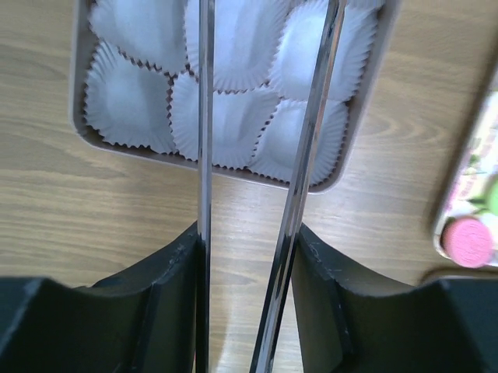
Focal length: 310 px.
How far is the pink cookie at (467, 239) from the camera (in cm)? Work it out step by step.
Physical size ≈ 4.5 cm
Edges: (467, 217), (467, 266)
Size in pixels = 266 − 217 = 49 px
Distance from the camera = focal length × physical size / size in pixels = 310 × 4.5 / 49 = 28.5 cm
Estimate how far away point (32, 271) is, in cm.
28.5
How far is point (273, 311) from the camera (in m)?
0.114
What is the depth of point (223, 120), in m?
0.246
